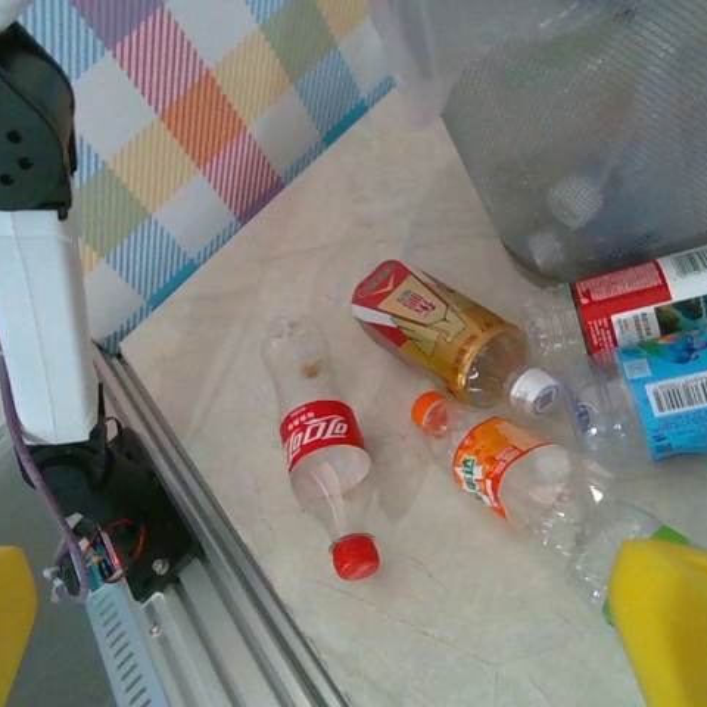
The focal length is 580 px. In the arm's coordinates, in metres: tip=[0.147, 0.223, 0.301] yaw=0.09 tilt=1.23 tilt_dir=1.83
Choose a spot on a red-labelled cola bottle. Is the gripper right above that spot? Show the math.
Red-labelled cola bottle: at (324, 449)
Where the gripper would land: below the picture
Offset right in the picture: about -0.110 m
Offset up in the picture: about 0.191 m
Picture right, in the arm's axes = (cos(yaw), sin(yaw)) = (cos(0.09), sin(0.09)) = (0.996, 0.090)
Picture up, in the arm's axes = (-sin(yaw), cos(yaw)) = (-0.090, 0.996)
Move = offset right * picture right + offset up * picture up = -0.110 * (0.996, 0.090) + 0.191 * (-0.090, 0.996) = (-0.127, 0.180) m
Goal = tip + move = (0.147, 0.223) + (-0.127, 0.180) = (0.020, 0.403) m
Distance to move = sqrt((-0.127)^2 + 0.180^2) = 0.220 m
Lined up (within 0.02 m)? 0.220 >= 0.02, so no
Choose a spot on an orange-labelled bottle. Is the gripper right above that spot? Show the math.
Orange-labelled bottle: at (508, 472)
Where the gripper would land: below the picture
Offset right in the picture: about 0.009 m
Offset up in the picture: about 0.138 m
Picture right, in the arm's axes = (cos(yaw), sin(yaw)) = (cos(0.09), sin(0.09)) = (0.996, 0.090)
Picture up, in the arm's axes = (-sin(yaw), cos(yaw)) = (-0.090, 0.996)
Move = offset right * picture right + offset up * picture up = 0.009 * (0.996, 0.090) + 0.138 * (-0.090, 0.996) = (-0.003, 0.138) m
Goal = tip + move = (0.147, 0.223) + (-0.003, 0.138) = (0.144, 0.361) m
Distance to move = sqrt((-0.003)^2 + 0.138^2) = 0.138 m
Lined up (within 0.02 m)? 0.138 >= 0.02, so no
